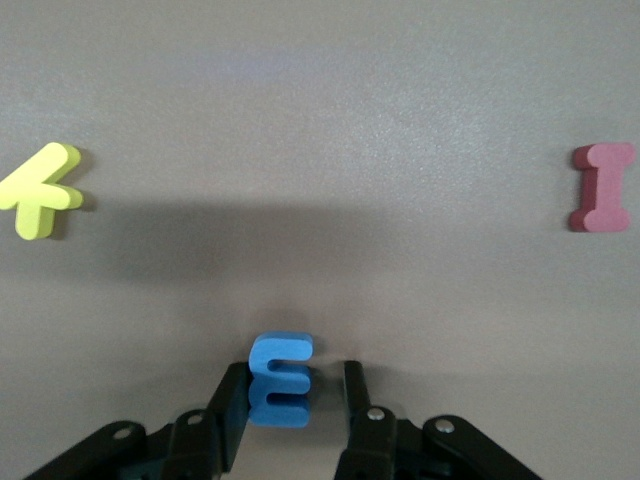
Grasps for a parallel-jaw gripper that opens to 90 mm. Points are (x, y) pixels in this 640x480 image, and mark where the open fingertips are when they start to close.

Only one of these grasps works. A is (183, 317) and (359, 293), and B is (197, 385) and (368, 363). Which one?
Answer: B

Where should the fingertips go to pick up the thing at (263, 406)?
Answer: [[224, 374], [339, 378]]

